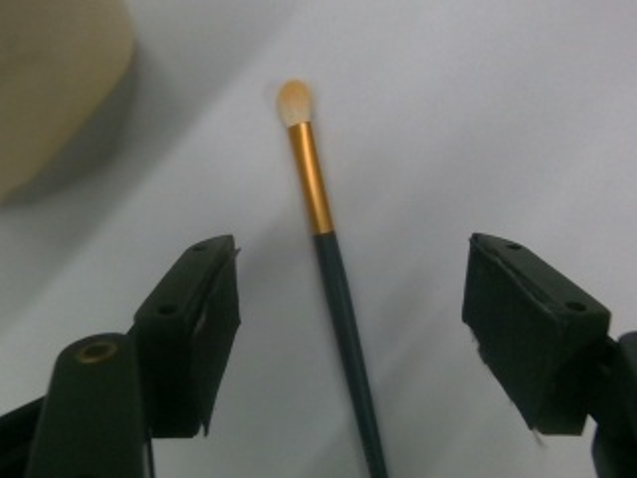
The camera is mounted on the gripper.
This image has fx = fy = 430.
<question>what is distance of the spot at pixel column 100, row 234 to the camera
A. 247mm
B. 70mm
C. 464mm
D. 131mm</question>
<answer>D.</answer>
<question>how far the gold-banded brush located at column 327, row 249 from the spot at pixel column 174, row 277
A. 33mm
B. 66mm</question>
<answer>B.</answer>
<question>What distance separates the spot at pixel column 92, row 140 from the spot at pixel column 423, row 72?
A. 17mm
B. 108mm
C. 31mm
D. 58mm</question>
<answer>B.</answer>
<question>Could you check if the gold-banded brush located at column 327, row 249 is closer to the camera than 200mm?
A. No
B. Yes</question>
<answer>B.</answer>
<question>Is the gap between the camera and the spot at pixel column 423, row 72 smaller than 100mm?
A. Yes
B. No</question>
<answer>B.</answer>
